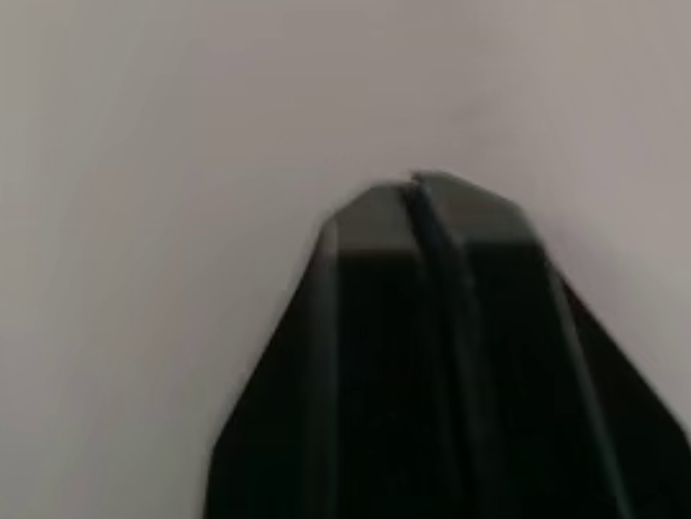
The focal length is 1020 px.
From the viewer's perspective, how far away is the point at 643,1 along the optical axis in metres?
0.105

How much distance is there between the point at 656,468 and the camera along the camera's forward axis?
0.216 ft

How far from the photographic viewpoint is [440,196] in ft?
0.288

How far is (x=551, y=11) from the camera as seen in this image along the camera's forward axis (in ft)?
0.357

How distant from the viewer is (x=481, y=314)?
6.9cm

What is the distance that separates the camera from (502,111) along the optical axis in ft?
0.350
